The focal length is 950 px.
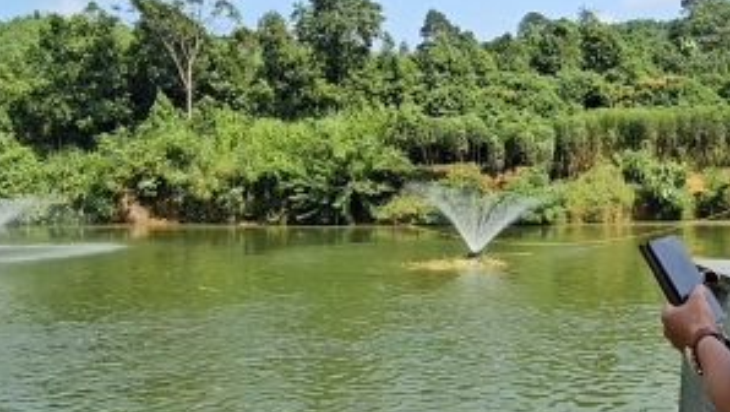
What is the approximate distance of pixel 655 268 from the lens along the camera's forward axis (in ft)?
6.00

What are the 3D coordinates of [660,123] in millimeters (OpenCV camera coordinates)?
(11540, -3213, 36141)

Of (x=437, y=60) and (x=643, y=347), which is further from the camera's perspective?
(x=437, y=60)

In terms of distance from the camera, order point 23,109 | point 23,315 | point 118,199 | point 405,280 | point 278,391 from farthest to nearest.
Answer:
point 23,109 → point 118,199 → point 405,280 → point 23,315 → point 278,391

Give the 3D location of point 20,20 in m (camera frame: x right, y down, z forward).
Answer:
(-24.64, -13.41, 72.17)

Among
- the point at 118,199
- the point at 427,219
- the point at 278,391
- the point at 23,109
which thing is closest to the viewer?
the point at 278,391

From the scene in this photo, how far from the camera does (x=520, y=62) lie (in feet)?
151

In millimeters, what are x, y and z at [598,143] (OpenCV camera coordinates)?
(9148, -2444, 36412)

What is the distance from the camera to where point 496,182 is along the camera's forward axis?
3609cm

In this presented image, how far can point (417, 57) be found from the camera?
45314mm

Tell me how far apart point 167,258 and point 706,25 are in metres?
43.4

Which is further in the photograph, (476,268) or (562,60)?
(562,60)

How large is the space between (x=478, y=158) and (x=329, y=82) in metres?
11.5

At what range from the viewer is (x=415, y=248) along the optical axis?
22942 millimetres

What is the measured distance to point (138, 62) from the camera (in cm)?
4619

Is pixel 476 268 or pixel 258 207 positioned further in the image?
pixel 258 207

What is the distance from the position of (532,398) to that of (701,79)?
3732 centimetres

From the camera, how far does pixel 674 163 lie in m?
34.2

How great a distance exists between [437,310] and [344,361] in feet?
10.8

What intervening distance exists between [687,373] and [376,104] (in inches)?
1593

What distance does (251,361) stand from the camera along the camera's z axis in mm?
10248

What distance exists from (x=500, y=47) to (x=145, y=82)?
1766 cm

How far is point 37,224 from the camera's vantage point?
125ft
